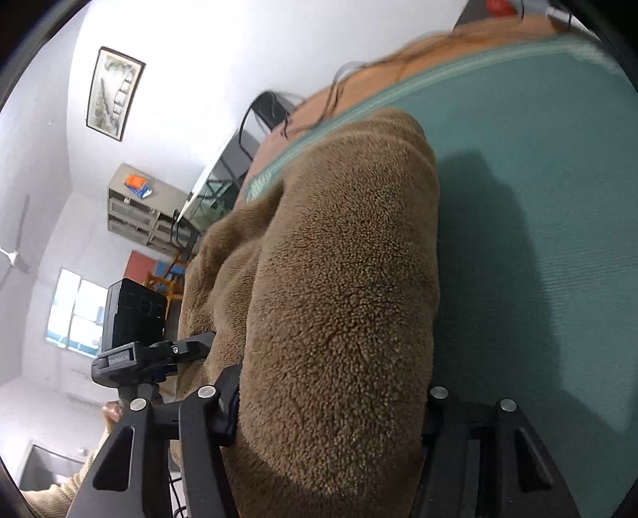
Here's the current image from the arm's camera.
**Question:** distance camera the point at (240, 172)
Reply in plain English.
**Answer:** 213.8 cm from the camera.

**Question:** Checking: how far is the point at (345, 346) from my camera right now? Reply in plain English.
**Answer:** Maybe 6.8 cm.

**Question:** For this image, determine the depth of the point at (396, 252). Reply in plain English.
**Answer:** About 8.4 cm.

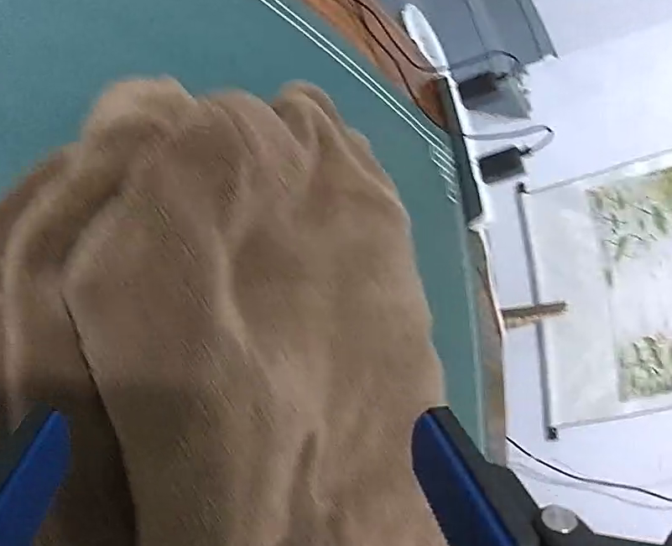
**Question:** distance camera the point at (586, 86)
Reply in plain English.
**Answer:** 154.3 cm from the camera.

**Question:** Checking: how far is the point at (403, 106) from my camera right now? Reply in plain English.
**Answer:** Maybe 61.2 cm.

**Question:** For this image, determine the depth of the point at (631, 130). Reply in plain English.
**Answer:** About 141.7 cm.

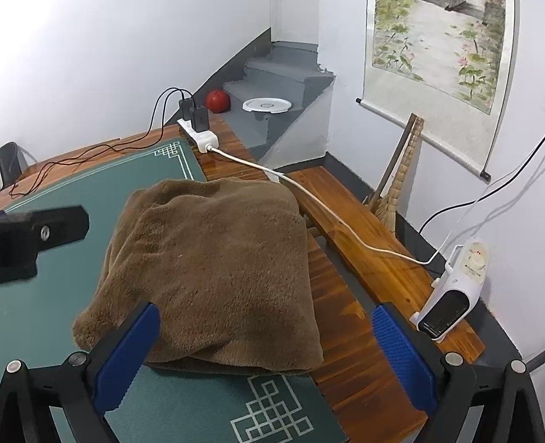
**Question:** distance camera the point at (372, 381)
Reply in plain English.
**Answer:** 23.9 cm from the camera.

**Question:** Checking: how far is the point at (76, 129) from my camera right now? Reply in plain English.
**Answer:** Maybe 157.0 cm.

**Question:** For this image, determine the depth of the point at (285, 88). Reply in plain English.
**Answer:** About 151.1 cm.

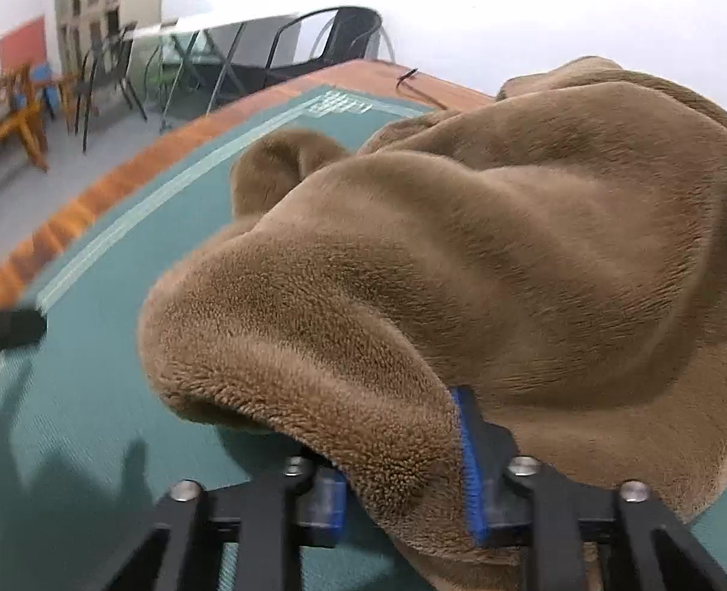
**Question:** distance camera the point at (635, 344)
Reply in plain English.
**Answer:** 9.4 cm from the camera.

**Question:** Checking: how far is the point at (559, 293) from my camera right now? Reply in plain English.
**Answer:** Maybe 9.6 cm.

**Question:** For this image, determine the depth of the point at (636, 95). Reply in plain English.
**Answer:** About 11.1 cm.

